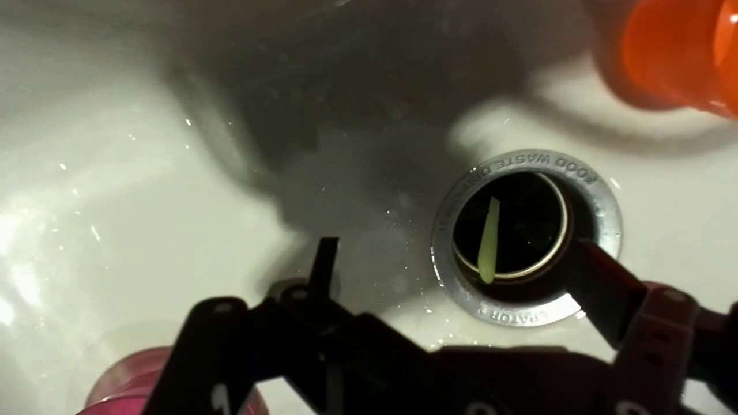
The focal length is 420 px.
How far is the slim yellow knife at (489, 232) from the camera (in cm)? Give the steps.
Physical size ≈ 5.6 cm
Edge pixels: (485, 283), (492, 196)
Apparent size = √((492 − 485)² + (283 − 196)²) = 87 px
Distance = focal length × physical size / apparent size = 420 × 5.6 / 87 = 27.0 cm
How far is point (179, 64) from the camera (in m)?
0.23
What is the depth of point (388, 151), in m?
0.24
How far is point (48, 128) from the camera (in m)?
0.23
